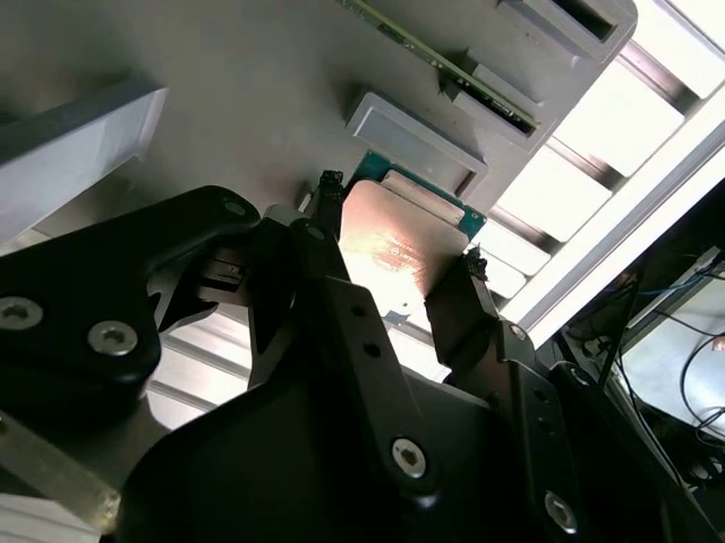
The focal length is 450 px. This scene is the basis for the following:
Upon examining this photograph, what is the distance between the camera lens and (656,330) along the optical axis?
3.762 feet

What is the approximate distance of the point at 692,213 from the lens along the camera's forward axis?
95.8 centimetres

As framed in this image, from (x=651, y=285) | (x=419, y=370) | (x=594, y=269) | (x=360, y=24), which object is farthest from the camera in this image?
(x=651, y=285)

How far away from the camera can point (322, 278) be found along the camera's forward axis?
90mm

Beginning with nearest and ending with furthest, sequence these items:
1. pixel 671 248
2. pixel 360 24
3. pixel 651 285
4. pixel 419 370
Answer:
pixel 360 24 < pixel 419 370 < pixel 651 285 < pixel 671 248

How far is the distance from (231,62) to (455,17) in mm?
85

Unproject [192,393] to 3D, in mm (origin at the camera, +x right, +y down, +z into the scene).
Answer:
(-105, 77, 279)

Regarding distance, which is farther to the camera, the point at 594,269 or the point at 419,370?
the point at 419,370

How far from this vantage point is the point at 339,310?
8.3cm

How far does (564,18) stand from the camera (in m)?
0.140

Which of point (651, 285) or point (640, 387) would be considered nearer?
point (651, 285)

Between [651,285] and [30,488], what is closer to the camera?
[30,488]

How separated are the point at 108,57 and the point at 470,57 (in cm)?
13.8

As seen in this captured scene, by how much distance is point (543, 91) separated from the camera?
0.569 ft

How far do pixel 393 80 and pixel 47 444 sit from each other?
0.524 feet

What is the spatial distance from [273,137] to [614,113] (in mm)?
142

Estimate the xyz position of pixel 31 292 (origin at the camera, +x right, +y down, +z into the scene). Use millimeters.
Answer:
(-48, 3, 64)

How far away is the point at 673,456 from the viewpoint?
5.069 ft

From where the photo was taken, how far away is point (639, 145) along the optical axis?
0.632 ft

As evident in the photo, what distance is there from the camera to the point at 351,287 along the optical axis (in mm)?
93

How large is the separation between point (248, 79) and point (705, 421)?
1684 millimetres

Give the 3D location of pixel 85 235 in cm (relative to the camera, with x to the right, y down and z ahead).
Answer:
(-4.9, -0.6, 7.9)

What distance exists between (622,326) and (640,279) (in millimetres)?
131
